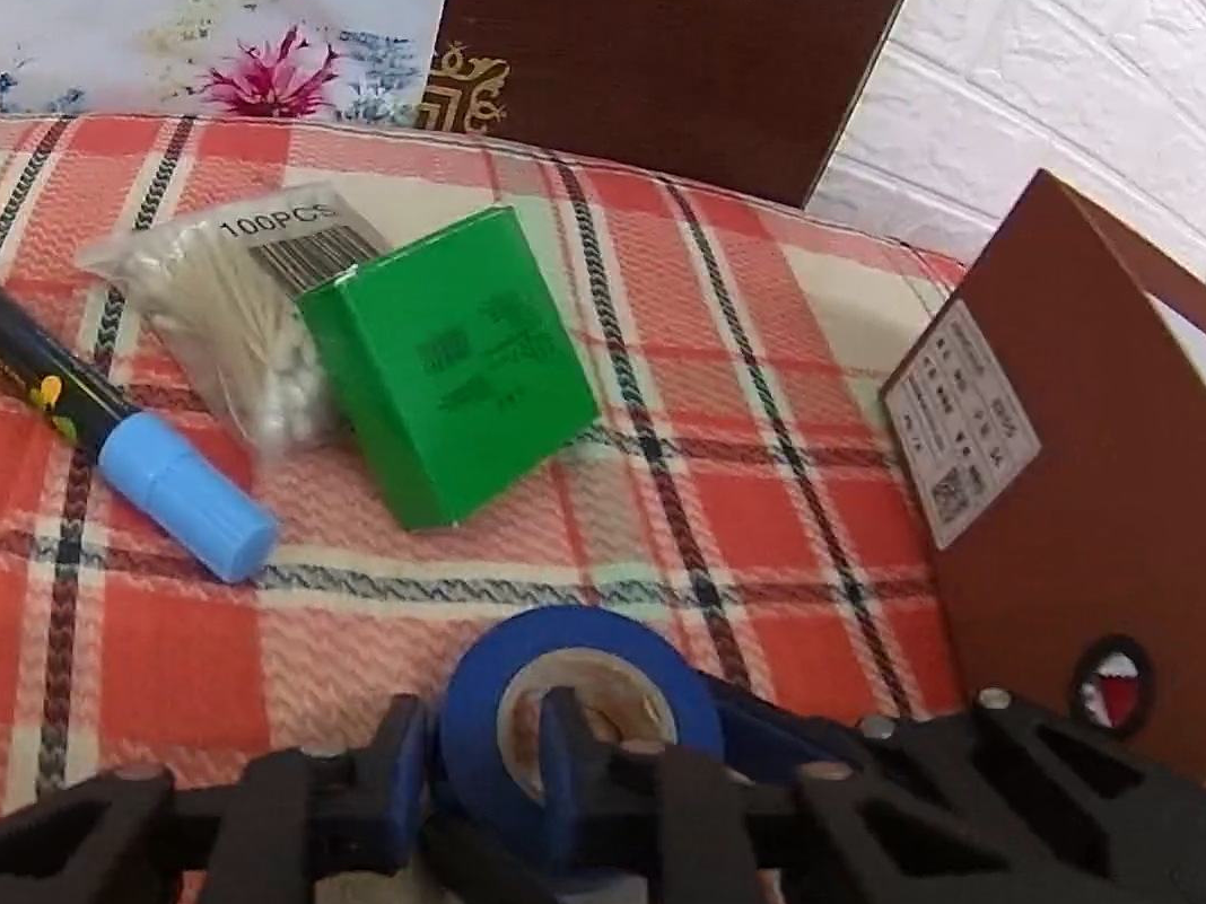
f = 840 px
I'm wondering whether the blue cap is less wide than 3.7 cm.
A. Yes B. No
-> A.
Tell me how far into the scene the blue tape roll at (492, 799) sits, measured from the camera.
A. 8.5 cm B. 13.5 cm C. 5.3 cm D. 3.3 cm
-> B.
